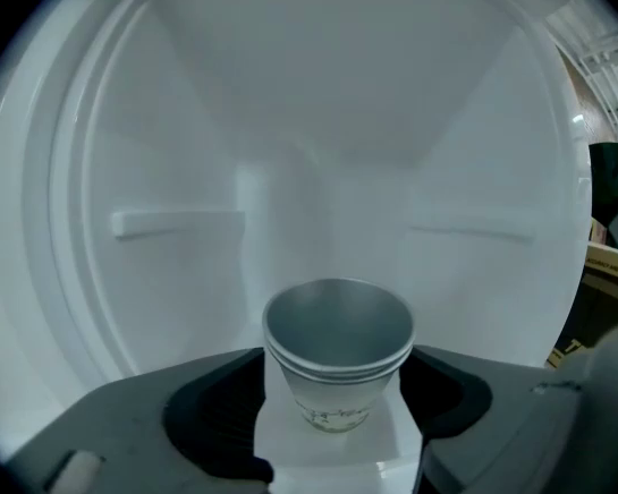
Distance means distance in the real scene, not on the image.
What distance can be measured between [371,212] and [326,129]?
0.472 ft

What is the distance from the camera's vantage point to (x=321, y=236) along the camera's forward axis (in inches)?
10.23

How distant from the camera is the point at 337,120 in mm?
230

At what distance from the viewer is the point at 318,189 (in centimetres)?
25.4

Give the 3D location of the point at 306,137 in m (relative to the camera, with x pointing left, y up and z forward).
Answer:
(0.006, 0.165, 0.237)

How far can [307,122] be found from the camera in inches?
9.13

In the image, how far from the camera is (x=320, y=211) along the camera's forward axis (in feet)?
0.846

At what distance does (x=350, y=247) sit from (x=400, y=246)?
7.8 cm

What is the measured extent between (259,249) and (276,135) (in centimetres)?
18.4

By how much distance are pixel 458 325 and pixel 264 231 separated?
0.337 metres

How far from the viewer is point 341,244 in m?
0.256

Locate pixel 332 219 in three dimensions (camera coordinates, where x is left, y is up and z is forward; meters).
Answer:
(-0.036, 0.042, 0.256)

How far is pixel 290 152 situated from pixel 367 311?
24.6 centimetres

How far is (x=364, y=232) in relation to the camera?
25.1cm

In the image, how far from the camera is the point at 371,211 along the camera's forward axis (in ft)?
0.812

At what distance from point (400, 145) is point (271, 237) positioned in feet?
0.809

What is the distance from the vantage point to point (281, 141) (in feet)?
0.801

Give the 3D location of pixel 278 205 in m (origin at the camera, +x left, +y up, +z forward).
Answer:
(0.048, 0.065, 0.265)
